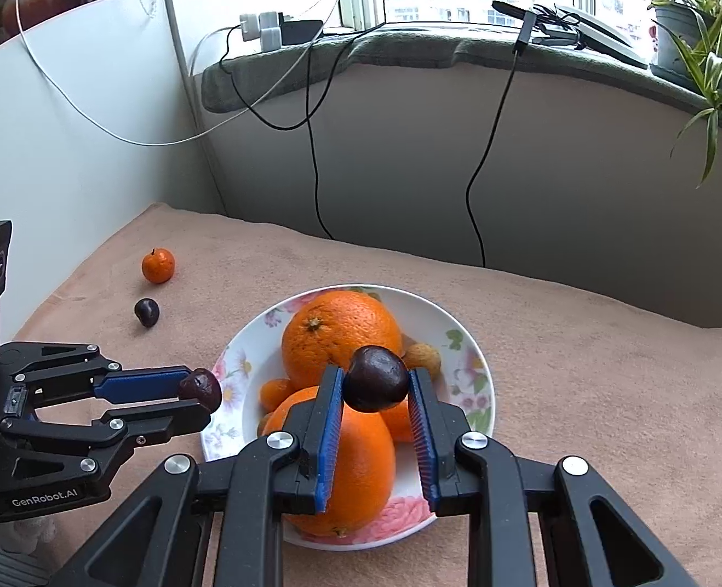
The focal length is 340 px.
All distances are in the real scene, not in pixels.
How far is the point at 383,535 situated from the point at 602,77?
415mm

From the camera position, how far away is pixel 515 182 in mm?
347

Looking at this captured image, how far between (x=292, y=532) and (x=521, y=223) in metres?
0.393

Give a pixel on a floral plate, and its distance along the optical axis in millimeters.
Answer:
(471,372), 190 millimeters

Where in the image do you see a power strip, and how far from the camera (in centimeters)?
(271, 29), 37.1 centimeters

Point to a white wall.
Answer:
(68,136)

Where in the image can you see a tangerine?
(157,266)

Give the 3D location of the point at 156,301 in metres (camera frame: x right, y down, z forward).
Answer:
(-0.222, 0.009, 0.318)

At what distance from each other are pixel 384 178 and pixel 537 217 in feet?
0.659

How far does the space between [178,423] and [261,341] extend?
101 mm

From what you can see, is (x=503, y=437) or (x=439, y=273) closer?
(x=503, y=437)

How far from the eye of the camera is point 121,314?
1.008 ft

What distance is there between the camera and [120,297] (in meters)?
0.329

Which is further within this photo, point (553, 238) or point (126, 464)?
point (553, 238)

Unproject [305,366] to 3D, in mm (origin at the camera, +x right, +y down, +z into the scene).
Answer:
(-31, 40, 181)

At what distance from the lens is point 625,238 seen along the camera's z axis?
31.6cm

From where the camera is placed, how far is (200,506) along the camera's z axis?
0.205ft

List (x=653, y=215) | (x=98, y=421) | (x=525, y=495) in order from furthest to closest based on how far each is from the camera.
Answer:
(x=653, y=215), (x=98, y=421), (x=525, y=495)

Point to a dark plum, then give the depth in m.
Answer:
[375,377], 0.111 m

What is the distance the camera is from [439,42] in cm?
28.1

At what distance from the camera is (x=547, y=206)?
1.134 feet

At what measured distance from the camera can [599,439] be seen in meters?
0.165
